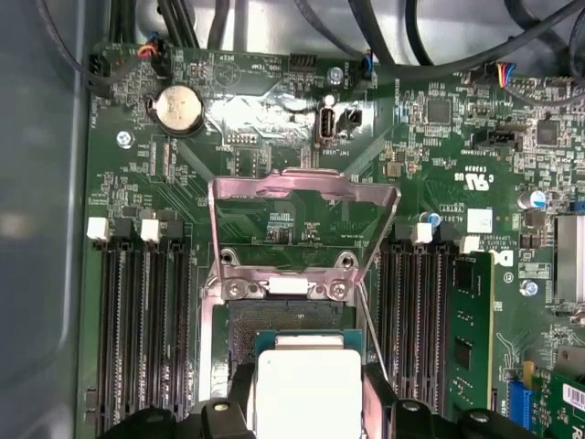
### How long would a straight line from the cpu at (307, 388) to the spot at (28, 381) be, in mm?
Roughly 101 millimeters in a straight line.

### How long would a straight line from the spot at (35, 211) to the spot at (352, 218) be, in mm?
Roughly 128 millimeters in a straight line.

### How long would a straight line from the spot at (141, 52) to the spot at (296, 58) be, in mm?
Roughly 67 millimeters in a straight line.

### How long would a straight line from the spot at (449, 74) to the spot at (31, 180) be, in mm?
Roughly 186 millimeters in a straight line.

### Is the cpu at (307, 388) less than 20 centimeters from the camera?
Yes.

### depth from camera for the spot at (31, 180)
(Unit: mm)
It's 125 millimeters away.

